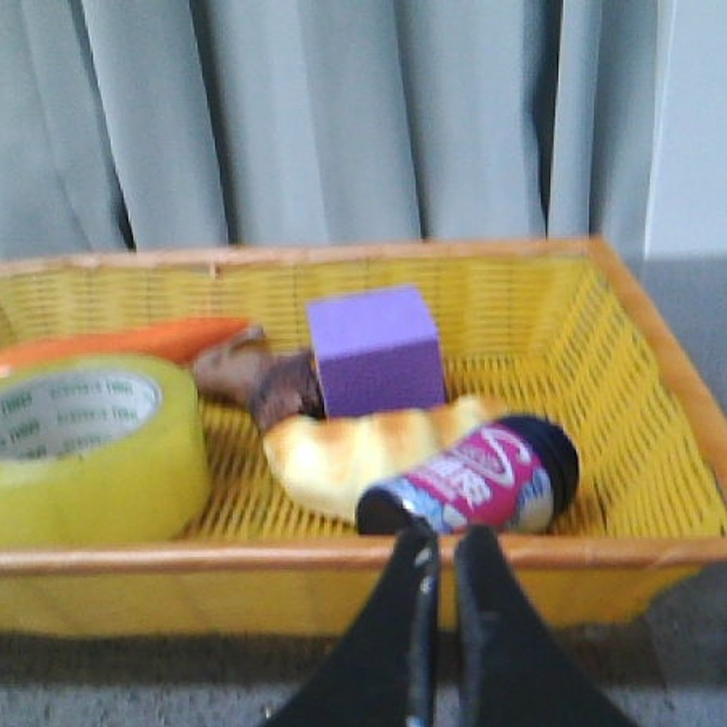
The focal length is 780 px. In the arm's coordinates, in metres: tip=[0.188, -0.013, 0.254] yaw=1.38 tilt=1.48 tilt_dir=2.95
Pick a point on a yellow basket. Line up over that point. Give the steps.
Yellow basket: at (594, 554)
Where the gripper would land: below the picture
Gap right in the picture ≈ 0.039 m
Gap up in the picture ≈ 0.080 m
Picture right, in the arm's axes = (cos(yaw), sin(yaw)) = (cos(1.38), sin(1.38)) = (0.190, 0.982)
Picture up, in the arm's axes = (-sin(yaw), cos(yaw)) = (-0.982, 0.190)
Move = gap right × picture right + gap up × picture up = 0.039 × (0.190, 0.982) + 0.080 × (-0.982, 0.190) = (-0.071, 0.053) m
New position = tip + move = (0.188, -0.013) + (-0.071, 0.053) = (0.117, 0.040) m
Distance to move = √((-0.071)² + 0.053²) = 0.089 m
Lined up before moving (within 0.02 m)? 0.089 ≥ 0.02, so no
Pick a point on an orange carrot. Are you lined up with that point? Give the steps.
Orange carrot: at (114, 341)
Where the gripper would land: below the picture
Gap right in the picture ≈ -0.178 m
Gap up in the picture ≈ 0.305 m
Picture right, in the arm's axes = (cos(yaw), sin(yaw)) = (cos(1.38), sin(1.38)) = (0.190, 0.982)
Picture up, in the arm's axes = (-sin(yaw), cos(yaw)) = (-0.982, 0.190)
Move = gap right × picture right + gap up × picture up = -0.178 × (0.190, 0.982) + 0.305 × (-0.982, 0.190) = (-0.333, -0.117) m
New position = tip + move = (0.188, -0.013) + (-0.333, -0.117) = (-0.145, -0.130) m
Distance to move = √((-0.333)² + (-0.117)²) = 0.353 m
Lined up (within 0.02 m)? 0.353 ≥ 0.02, so no
